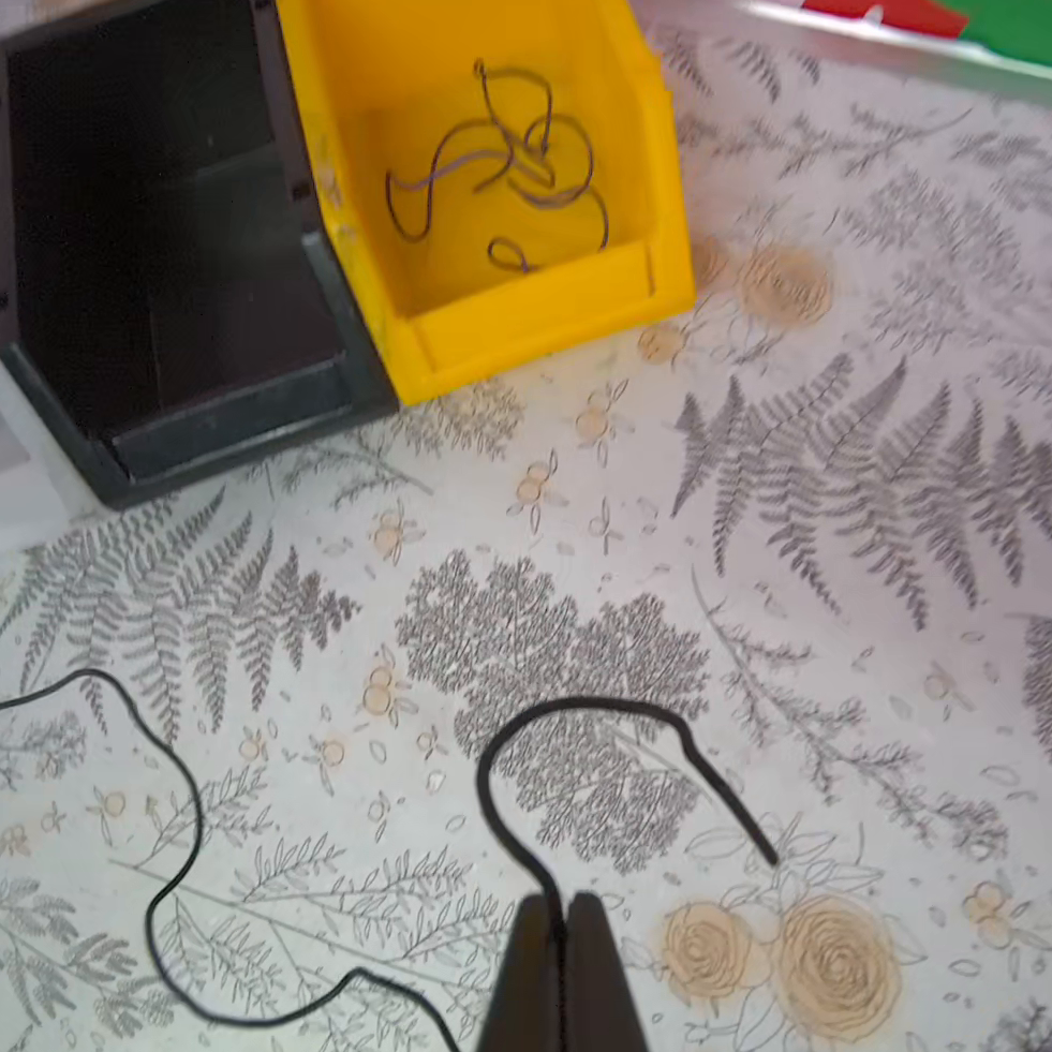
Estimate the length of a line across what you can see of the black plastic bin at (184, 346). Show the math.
Actual size ≈ 18.3 cm
Edge pixels: (88, 9), (223, 467)
Size in pixels = sqrt((223 - 88)^2 + (467 - 9)^2) = 477 px
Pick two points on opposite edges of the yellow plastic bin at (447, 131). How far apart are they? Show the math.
Actual size ≈ 12.2 cm
Edge pixels: (315, 177), (655, 60)
Size in pixels = sqrt((655 - 315)^2 + (177 - 60)^2) = 360 px
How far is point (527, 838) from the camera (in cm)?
25.6
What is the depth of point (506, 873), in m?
0.253
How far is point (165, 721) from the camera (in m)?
0.285
